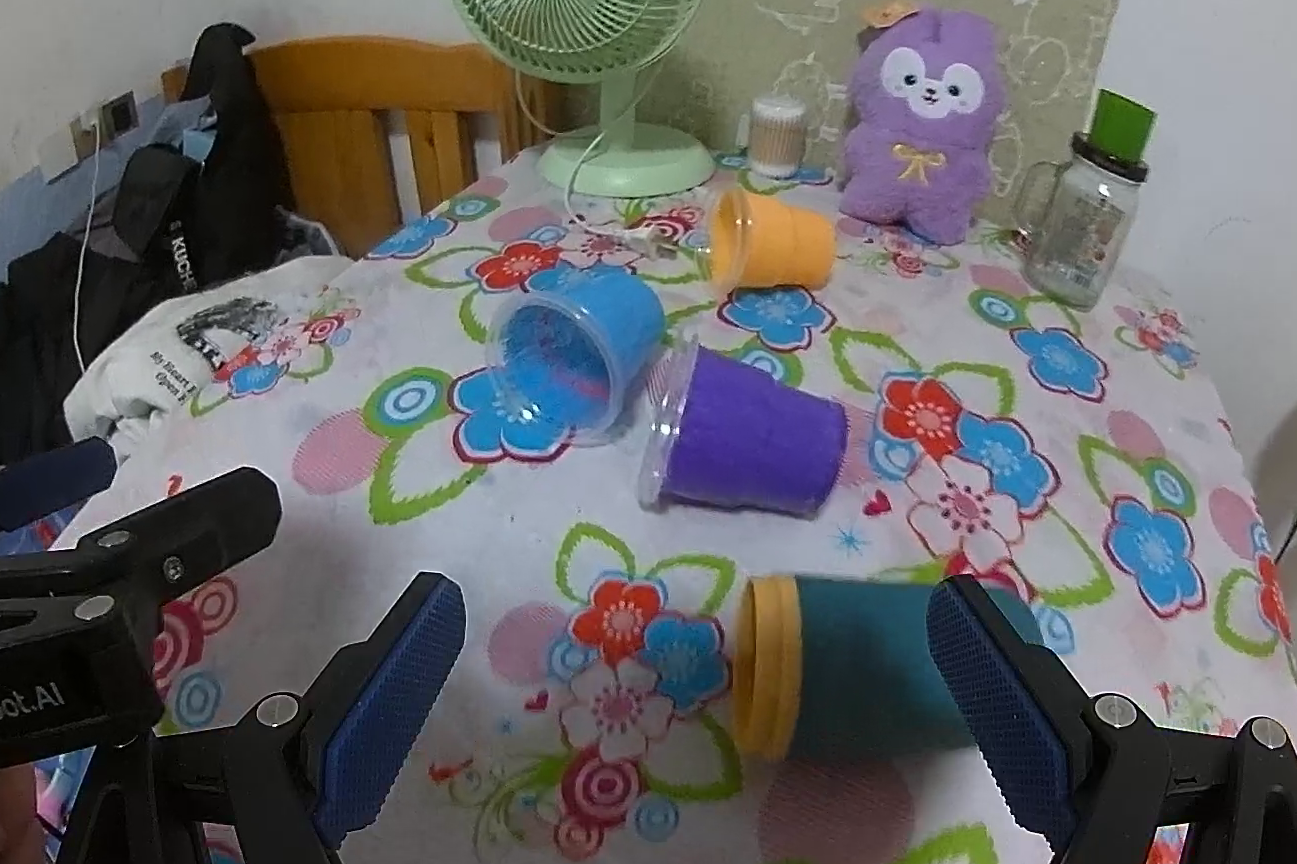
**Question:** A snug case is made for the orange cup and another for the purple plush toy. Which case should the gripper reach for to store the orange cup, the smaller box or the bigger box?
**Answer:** the smaller box

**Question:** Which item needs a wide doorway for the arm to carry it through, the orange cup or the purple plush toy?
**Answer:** the purple plush toy

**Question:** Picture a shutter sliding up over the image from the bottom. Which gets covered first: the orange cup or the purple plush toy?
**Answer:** the orange cup

